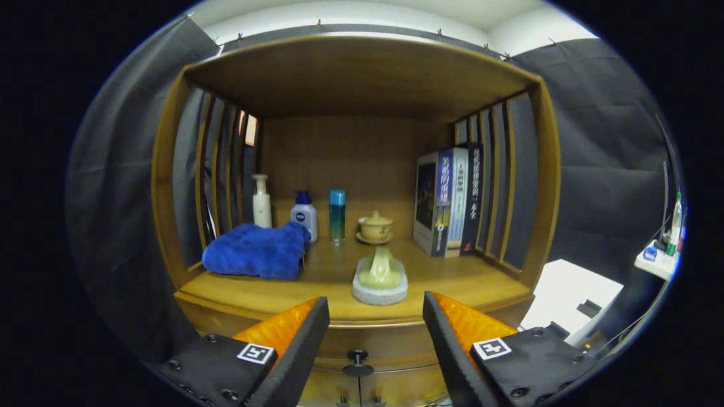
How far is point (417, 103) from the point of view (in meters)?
0.381

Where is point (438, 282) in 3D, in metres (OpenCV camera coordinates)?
(0.110, 0.131, 0.278)

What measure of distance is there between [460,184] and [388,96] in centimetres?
23.3

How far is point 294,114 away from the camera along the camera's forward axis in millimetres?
456

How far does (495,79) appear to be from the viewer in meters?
0.223

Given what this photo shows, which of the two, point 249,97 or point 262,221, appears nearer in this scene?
point 249,97

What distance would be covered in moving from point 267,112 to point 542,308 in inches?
32.08

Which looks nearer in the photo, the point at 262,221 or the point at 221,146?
the point at 221,146

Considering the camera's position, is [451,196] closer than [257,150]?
Yes

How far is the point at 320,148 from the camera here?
495 mm

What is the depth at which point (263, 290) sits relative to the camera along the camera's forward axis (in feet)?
0.803

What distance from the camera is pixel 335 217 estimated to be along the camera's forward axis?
0.449m

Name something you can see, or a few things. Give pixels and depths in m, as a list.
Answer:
- saucer (374, 240): 0.451 m
- blue towel (256, 250): 0.268 m
- teal bottle (337, 215): 0.448 m
- pump bottle (304, 215): 0.443 m
- white bottle (262, 201): 0.430 m
- dark round knob (358, 356): 0.190 m

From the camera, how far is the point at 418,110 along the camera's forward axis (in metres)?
0.423

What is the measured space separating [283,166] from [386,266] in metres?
0.381

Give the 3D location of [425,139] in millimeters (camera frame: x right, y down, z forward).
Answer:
(158, -189, 505)

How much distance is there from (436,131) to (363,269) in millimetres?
438

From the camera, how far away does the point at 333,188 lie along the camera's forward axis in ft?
1.667
